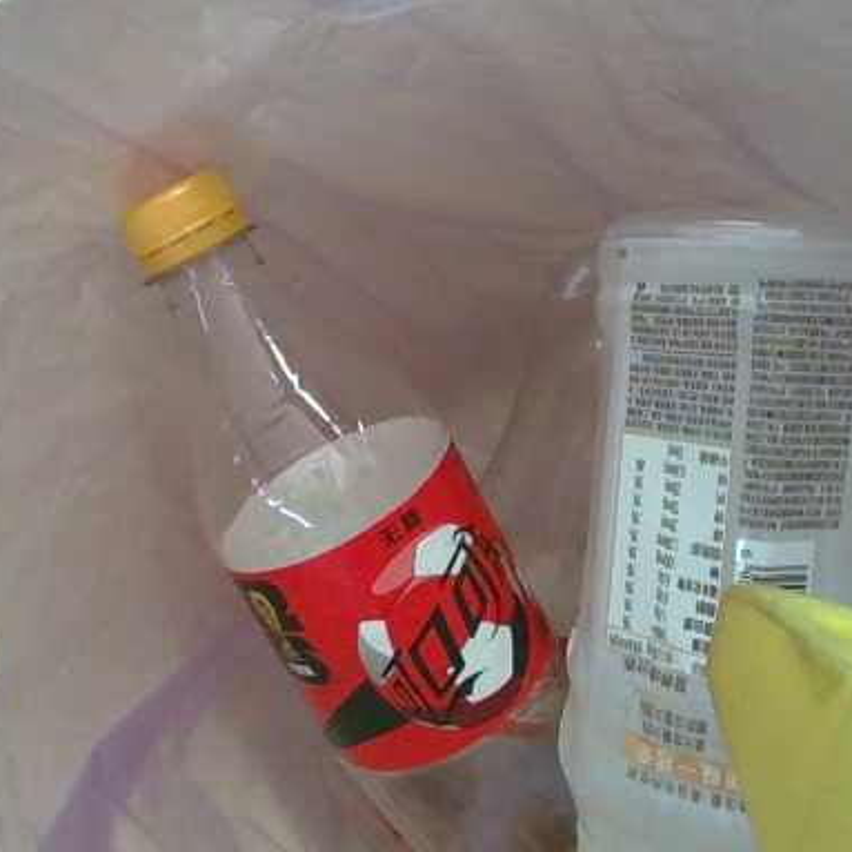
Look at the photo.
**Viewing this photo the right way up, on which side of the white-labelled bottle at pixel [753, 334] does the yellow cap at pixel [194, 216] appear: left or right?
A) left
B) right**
A

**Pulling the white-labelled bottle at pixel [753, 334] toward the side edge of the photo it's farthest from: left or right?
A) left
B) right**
A

